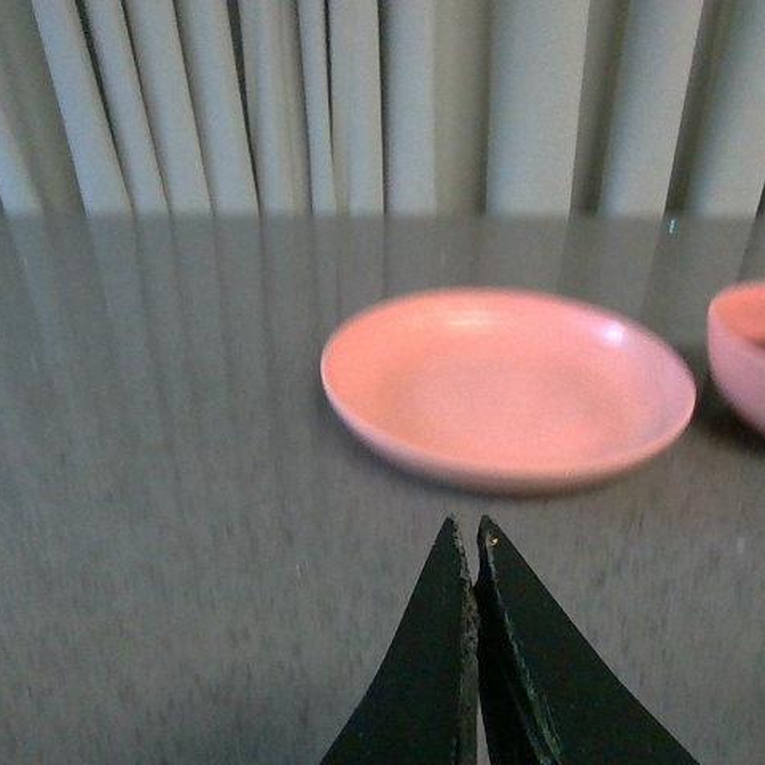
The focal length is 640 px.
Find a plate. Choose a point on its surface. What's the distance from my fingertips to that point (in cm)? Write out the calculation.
Where the fingertips would meet: pixel (454, 525), depth ~ 10.2 cm
Plate: pixel (482, 389), depth ~ 36.3 cm
Ahead = object depth - fingertip depth = 36.3 - 10.2 = 26.1 cm
Right of the fingertips ~ 3.9 cm
Down from the fingertips ~ -2.3 cm
Straight-line distance = sqrt(ahead**2 + right**2 + down**2) = sqrt(26.1**2 + 3.9**2 + (-2.3)**2) = 26.5 cm
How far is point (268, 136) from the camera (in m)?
0.67
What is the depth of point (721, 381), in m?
0.32
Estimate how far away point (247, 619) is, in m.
0.23
